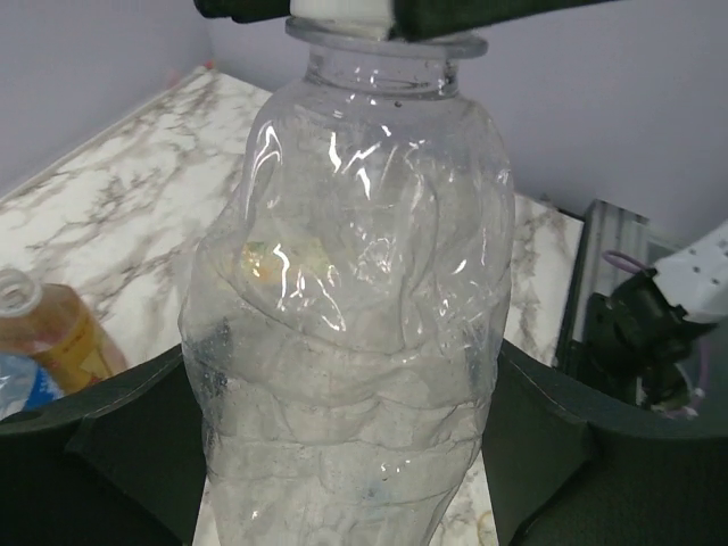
Which is closer to where the photo was taken from, the point at (418, 170) or the point at (567, 337)? the point at (418, 170)
Which is closer to where the photo was taken from, the point at (185, 102) or the point at (47, 477)? the point at (47, 477)
Which is closer to where the photo was taken from, the point at (684, 165) or the point at (387, 76)? the point at (387, 76)
The point at (602, 436): less than 1 inch from camera? (Y/N) N
Find the distance between the point at (602, 436) and the point at (418, 170). (Unit: inches) Round it. 2 inches
The point at (185, 102) is how far from the point at (47, 477) (inches)? Round it. 31 inches
Tell me the distance between the point at (684, 165) and the point at (567, 337). (Unit: inches) Round it. 13 inches
